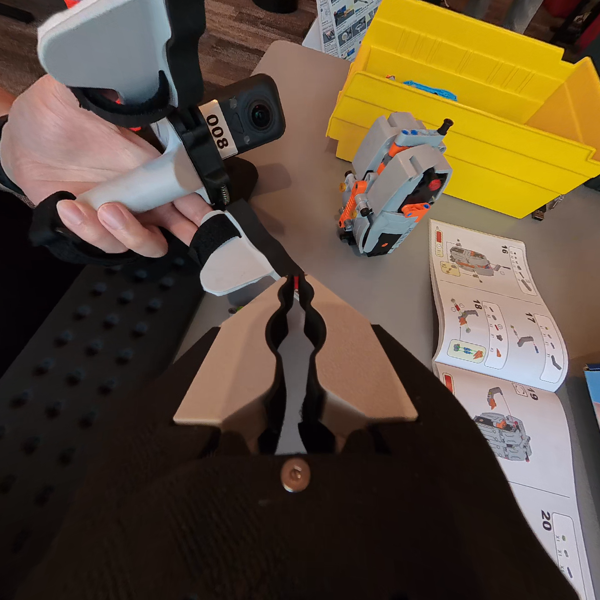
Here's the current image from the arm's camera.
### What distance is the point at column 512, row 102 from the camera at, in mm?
I'd say 377 mm.

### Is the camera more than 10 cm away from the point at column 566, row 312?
yep

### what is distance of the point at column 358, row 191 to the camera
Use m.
The point at column 358, row 191 sits about 0.215 m away.

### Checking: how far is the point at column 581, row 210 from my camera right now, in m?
Maybe 0.365 m.

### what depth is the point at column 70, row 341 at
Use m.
The depth is 0.186 m.

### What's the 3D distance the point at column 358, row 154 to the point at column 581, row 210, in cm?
That's roughly 38.6 cm.

